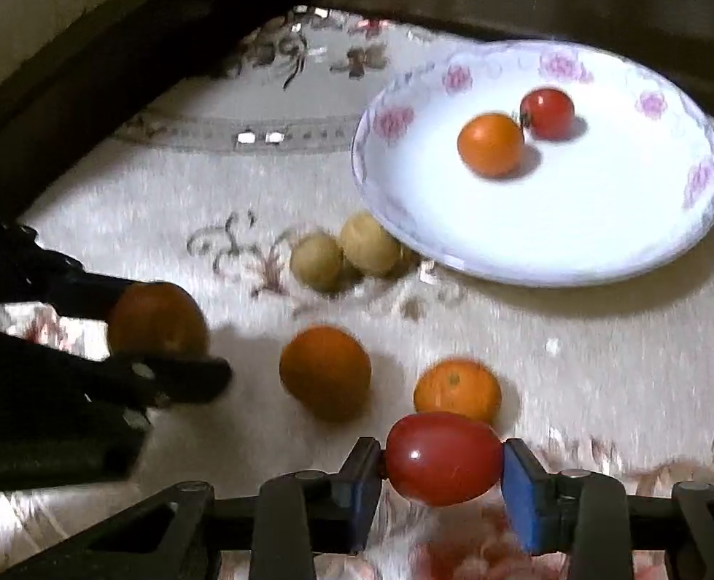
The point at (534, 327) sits 22cm from the camera.
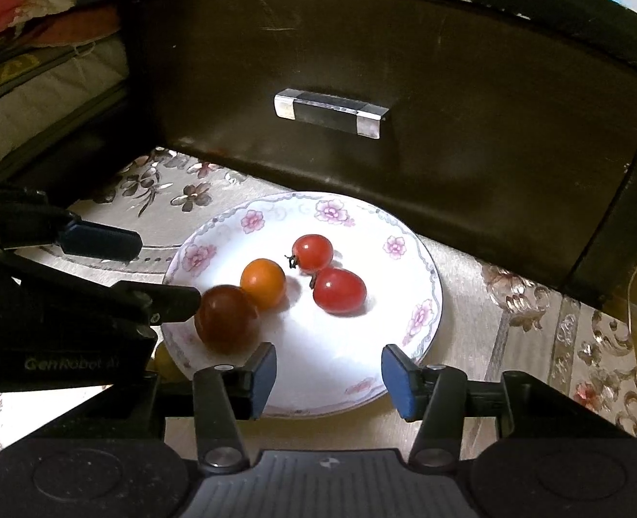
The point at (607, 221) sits 20cm from the camera.
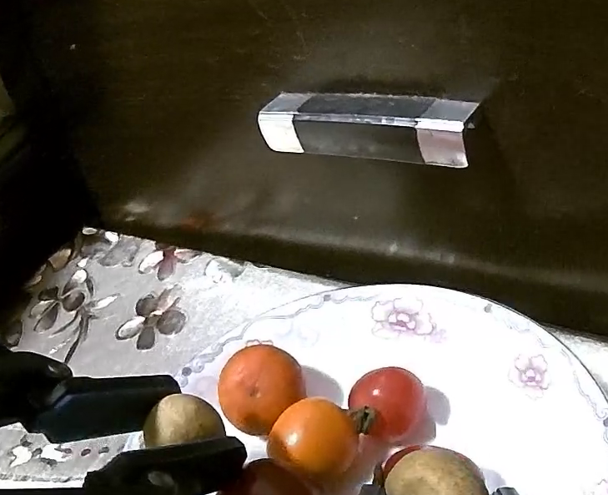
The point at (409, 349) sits 25cm from the camera.
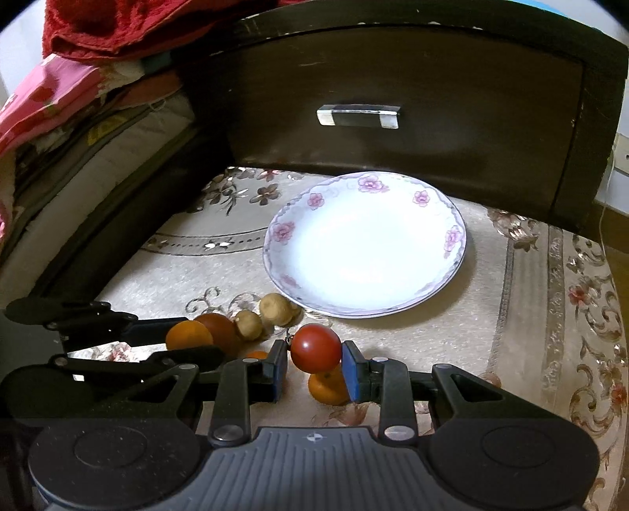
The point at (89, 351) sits 26cm from the camera.
